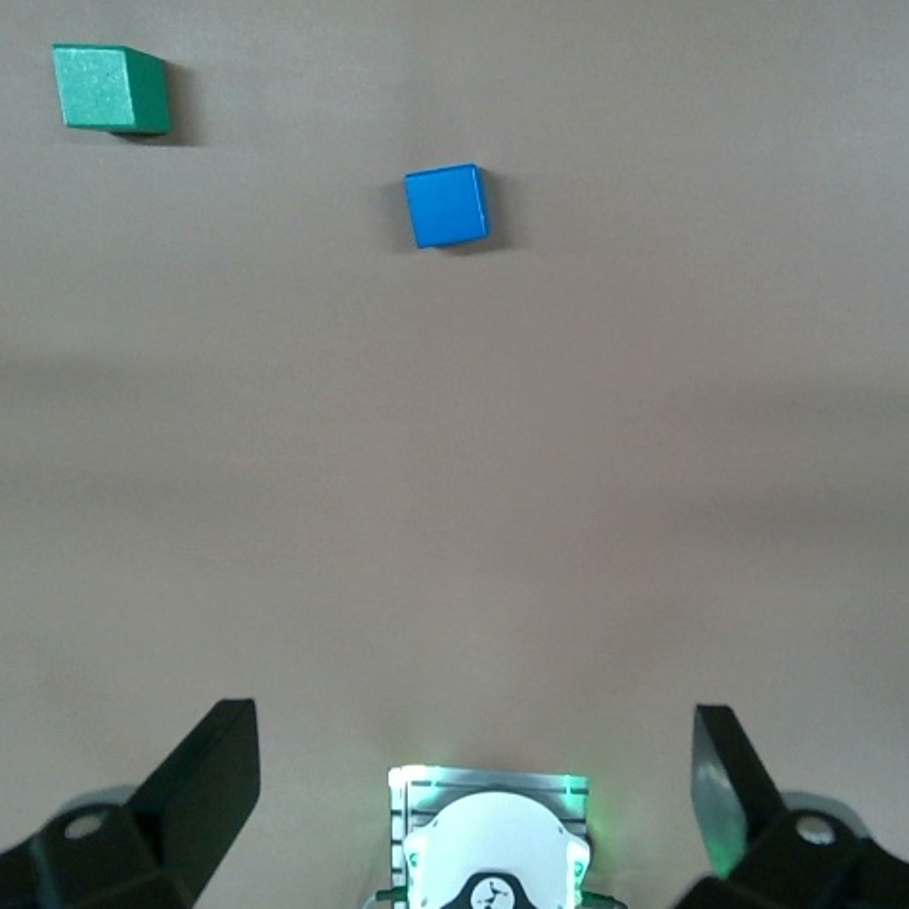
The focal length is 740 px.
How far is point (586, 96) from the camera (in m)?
0.527
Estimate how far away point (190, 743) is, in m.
0.130
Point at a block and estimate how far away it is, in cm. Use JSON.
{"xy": [113, 87], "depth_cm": 48.4}
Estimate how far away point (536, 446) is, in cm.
61.4
